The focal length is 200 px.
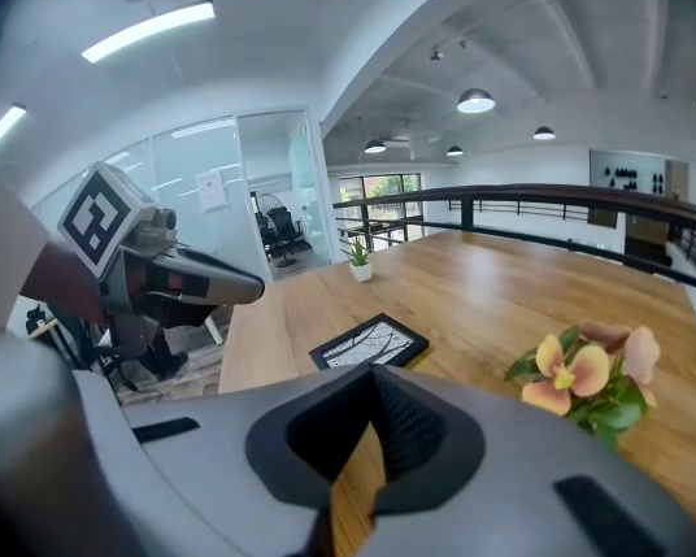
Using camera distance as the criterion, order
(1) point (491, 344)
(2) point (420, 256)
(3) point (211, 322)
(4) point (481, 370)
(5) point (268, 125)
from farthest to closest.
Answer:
(5) point (268, 125) > (3) point (211, 322) > (2) point (420, 256) > (1) point (491, 344) > (4) point (481, 370)

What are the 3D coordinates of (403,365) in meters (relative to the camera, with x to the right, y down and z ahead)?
(0.074, 0.122, 0.253)

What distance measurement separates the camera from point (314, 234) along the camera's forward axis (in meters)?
3.31

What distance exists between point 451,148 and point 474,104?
3709mm

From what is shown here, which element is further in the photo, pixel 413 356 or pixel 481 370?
pixel 413 356

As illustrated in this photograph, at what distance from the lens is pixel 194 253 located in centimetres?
17.3

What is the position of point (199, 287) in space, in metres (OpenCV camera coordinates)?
(-0.125, 0.009, 0.147)

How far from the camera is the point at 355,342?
31.2 centimetres

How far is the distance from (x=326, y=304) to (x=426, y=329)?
0.24 m

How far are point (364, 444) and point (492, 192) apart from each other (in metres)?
1.03

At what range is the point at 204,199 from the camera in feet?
6.67

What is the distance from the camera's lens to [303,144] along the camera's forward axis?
2500 millimetres

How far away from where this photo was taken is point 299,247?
4504 mm

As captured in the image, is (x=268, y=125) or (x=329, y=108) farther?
(x=268, y=125)

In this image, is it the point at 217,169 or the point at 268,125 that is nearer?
the point at 217,169

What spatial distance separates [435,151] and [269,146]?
451.2 cm

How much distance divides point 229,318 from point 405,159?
18.292 ft

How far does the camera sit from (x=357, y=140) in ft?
14.54

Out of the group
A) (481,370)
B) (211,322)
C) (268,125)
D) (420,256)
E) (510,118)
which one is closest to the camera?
(481,370)

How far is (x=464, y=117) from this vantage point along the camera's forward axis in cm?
356.7

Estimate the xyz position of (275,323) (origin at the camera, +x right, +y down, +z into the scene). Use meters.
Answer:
(-0.159, 0.100, 0.420)

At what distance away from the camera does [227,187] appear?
2105 mm

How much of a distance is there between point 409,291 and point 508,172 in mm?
6220
